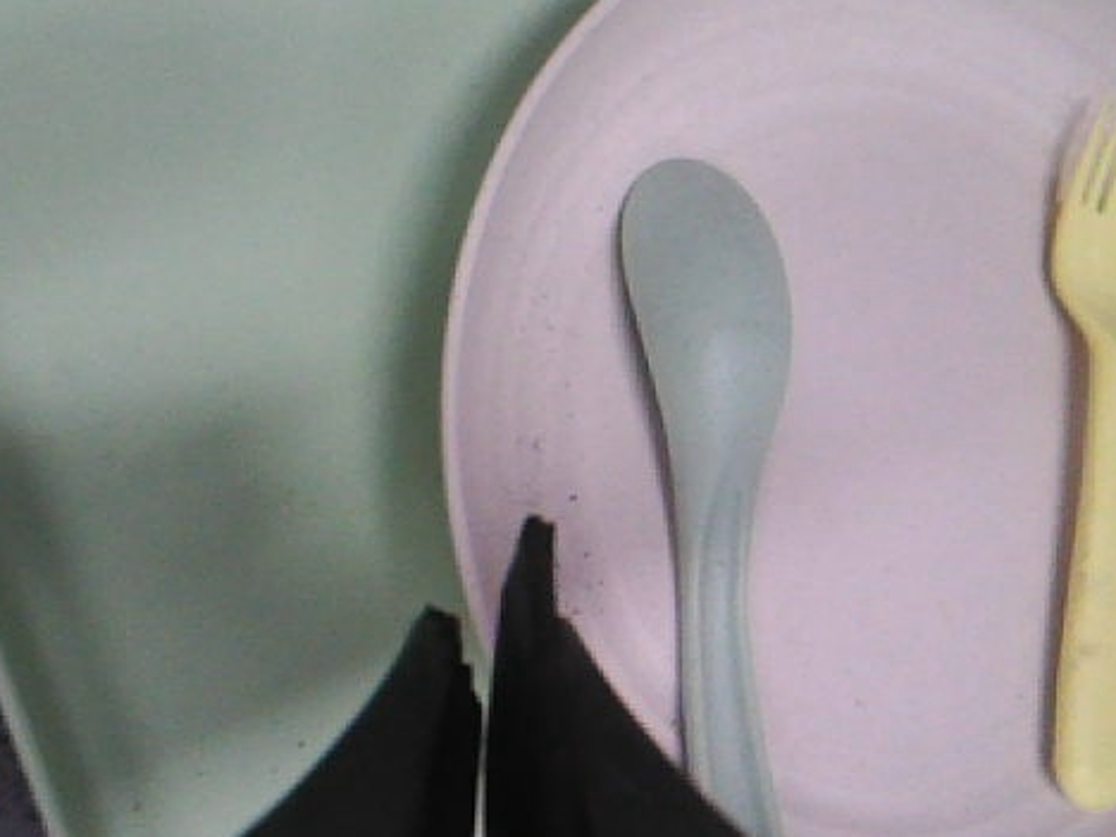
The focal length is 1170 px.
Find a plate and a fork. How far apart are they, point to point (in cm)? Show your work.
Plate: pixel (893, 75), depth ~ 26.4 cm
Fork: pixel (1105, 199), depth ~ 28.2 cm
Difference across the image ~ 6.1 cm
Depth difference = 28.2 - 26.4 = 1.8 cm
Straight-line distance = sqrt(difference across the image**2 + depth difference**2) = sqrt(6.1**2 + 1.8**2) = 6.4 cm
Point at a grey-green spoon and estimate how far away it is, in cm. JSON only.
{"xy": [707, 282], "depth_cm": 22.7}
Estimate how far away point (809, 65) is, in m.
0.25
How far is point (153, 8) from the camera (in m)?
0.21
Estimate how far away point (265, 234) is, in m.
0.21
